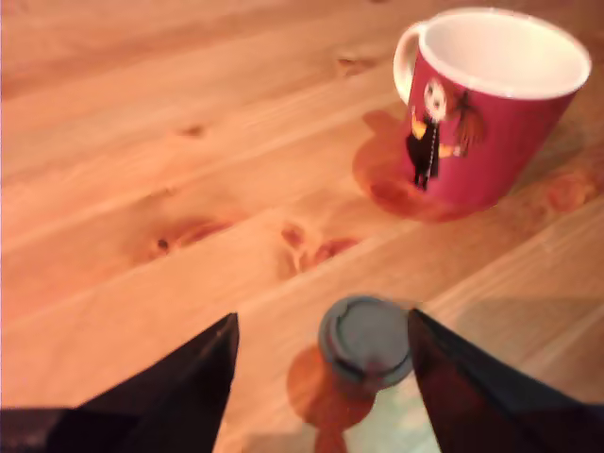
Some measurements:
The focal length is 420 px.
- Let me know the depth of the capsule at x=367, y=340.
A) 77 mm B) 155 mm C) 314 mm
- B
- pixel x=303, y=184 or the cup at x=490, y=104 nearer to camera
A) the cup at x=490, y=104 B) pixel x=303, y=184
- A
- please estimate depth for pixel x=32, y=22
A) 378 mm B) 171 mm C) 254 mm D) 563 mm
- A
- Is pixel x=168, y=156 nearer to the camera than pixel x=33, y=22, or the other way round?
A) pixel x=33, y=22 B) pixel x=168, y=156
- B
